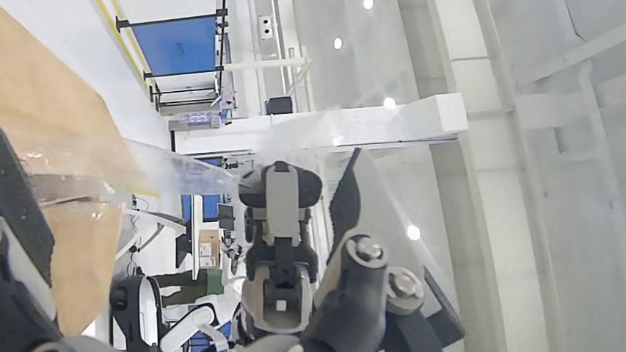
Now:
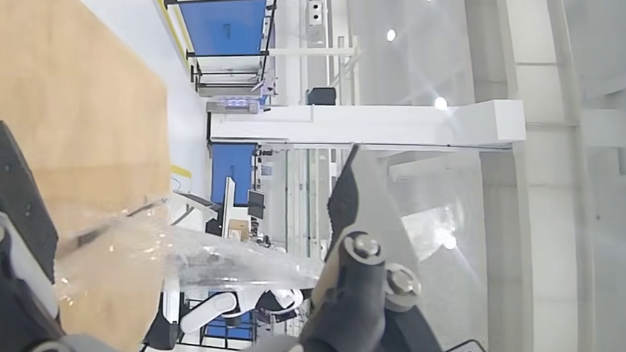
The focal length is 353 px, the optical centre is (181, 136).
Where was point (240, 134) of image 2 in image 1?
[205, 149]
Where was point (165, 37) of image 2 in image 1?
[120, 59]
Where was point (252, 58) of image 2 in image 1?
[208, 74]
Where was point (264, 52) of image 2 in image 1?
[219, 68]
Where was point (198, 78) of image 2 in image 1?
[158, 98]
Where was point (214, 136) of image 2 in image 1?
[179, 153]
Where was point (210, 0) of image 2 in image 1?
[161, 21]
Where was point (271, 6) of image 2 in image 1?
[221, 24]
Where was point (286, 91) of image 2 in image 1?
[246, 103]
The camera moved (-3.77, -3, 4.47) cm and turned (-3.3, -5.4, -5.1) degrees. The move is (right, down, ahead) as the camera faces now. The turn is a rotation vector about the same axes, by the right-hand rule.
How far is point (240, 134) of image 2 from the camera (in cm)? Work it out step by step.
Same point in image 1: (205, 149)
Lens distortion: small
Corrected for the turn = (205, 149) rotated by (3.3, 5.4, 5.1) degrees = (238, 132)
Shift in x = 238 - 240 = -2 px, too small to triangulate
Depth: about 661.1 cm
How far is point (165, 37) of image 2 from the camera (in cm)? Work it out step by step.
Same point in image 1: (120, 59)
Lens distortion: small
Corrected for the turn = (120, 59) rotated by (3.3, 5.4, 5.1) degrees = (161, 35)
Shift in x = 161 - 165 = -4 px, too small to triangulate
Depth: about 365.9 cm
